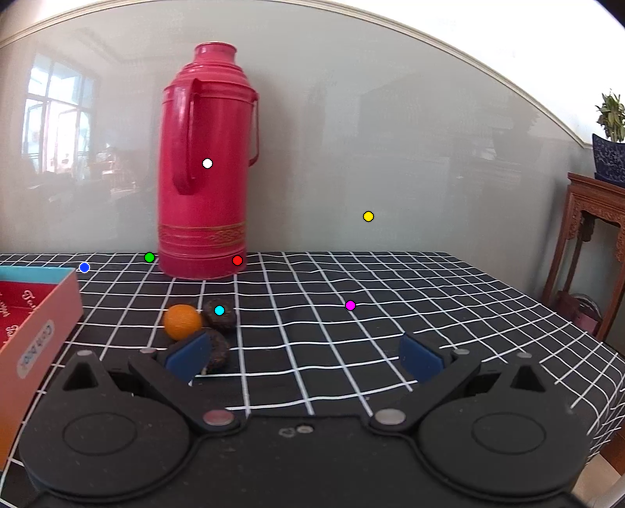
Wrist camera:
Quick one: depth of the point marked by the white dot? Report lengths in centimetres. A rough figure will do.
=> Approx. 35cm
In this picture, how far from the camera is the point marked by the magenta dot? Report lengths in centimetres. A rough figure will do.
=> Approx. 37cm
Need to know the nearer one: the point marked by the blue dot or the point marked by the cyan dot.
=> The point marked by the cyan dot
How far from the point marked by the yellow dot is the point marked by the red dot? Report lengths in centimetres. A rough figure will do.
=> Approx. 30cm
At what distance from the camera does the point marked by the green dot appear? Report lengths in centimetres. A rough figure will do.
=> Approx. 45cm
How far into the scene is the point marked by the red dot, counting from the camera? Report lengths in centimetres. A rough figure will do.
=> Approx. 43cm
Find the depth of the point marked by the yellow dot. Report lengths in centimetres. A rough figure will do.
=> Approx. 59cm
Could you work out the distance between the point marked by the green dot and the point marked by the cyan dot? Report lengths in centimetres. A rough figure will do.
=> Approx. 26cm
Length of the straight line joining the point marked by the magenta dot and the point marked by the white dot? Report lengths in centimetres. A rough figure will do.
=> Approx. 26cm
